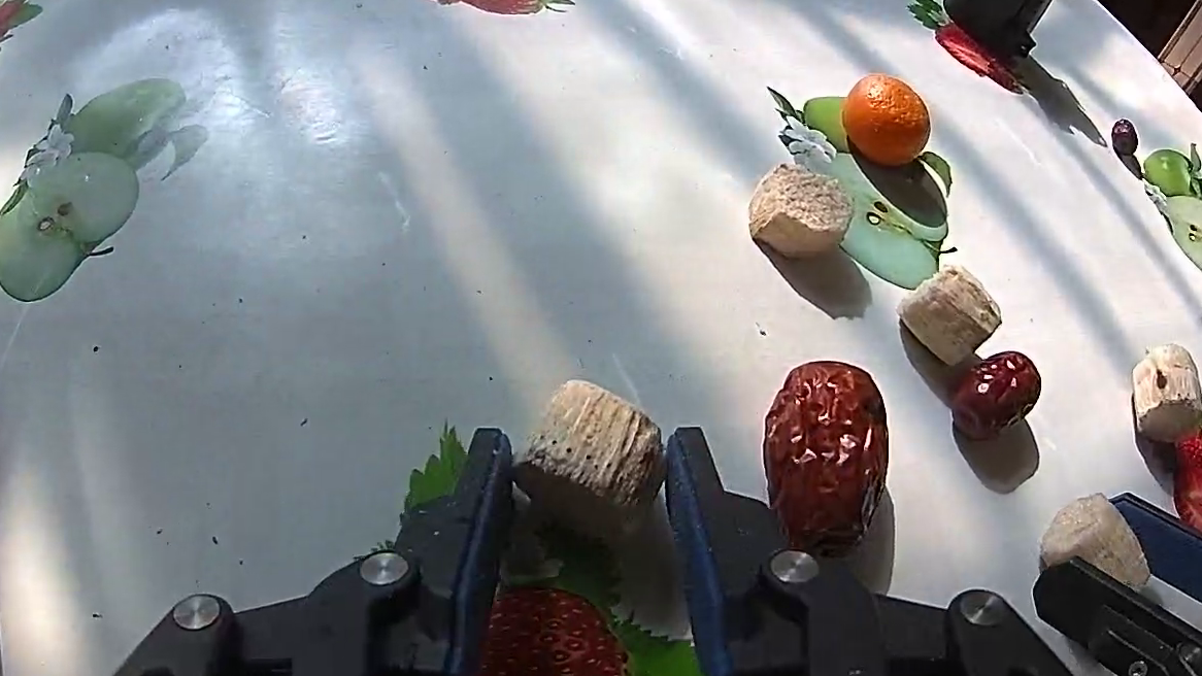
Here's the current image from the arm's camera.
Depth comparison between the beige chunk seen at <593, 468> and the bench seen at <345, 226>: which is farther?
bench
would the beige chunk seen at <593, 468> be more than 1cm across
yes
